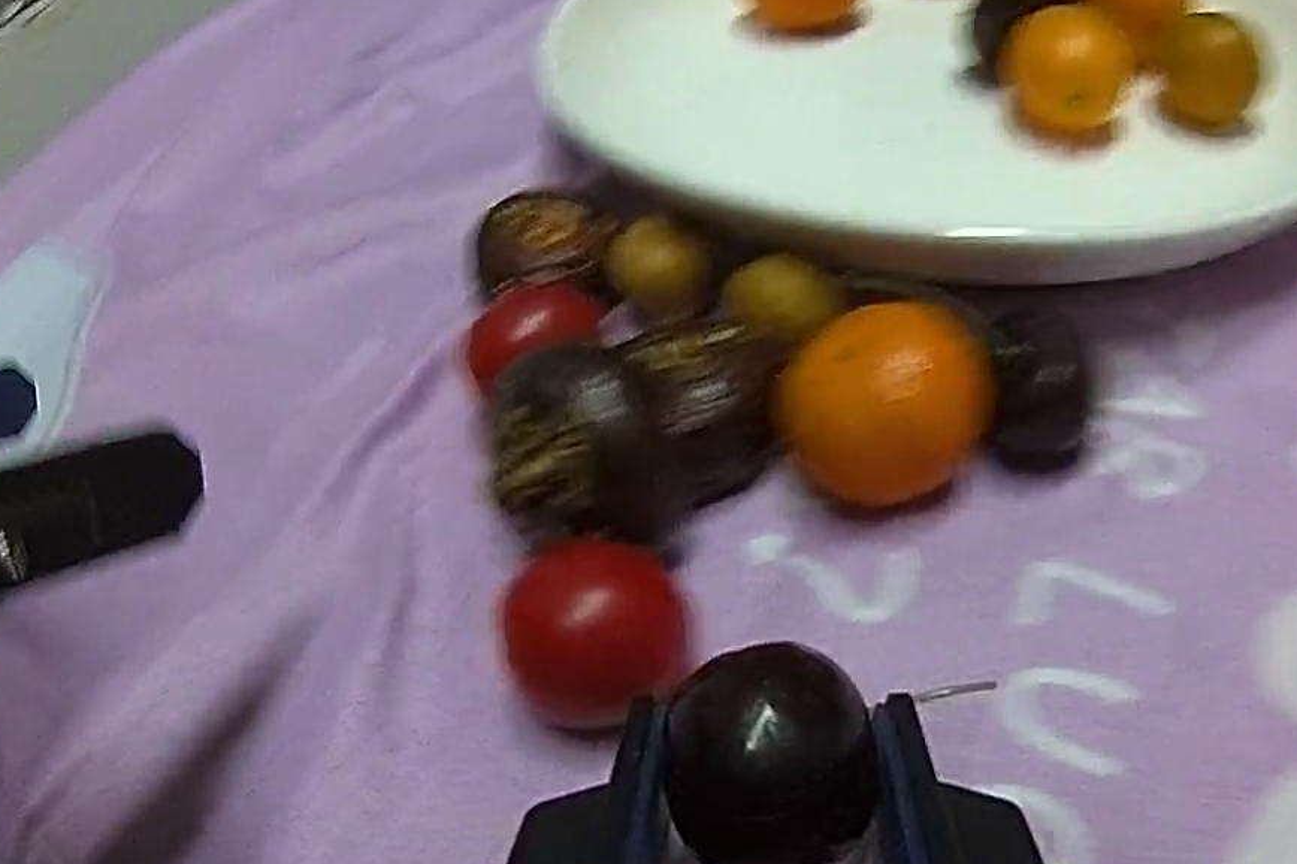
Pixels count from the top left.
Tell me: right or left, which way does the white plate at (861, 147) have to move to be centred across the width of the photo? left
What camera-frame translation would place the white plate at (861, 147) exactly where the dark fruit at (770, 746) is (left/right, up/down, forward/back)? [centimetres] left: 2.4, down: 12.6, back: 14.1
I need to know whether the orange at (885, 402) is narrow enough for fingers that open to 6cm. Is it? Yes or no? yes
